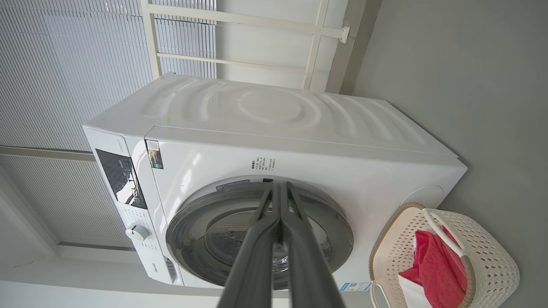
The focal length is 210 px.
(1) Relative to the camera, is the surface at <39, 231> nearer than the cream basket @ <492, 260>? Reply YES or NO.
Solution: NO
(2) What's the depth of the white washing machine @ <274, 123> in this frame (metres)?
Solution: around 0.490 m
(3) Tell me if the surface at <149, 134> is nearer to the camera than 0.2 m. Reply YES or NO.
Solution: NO
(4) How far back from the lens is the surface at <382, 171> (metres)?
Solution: around 0.427 m
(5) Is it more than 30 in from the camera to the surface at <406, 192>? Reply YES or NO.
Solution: NO
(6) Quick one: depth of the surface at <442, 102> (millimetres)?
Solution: around 531 mm
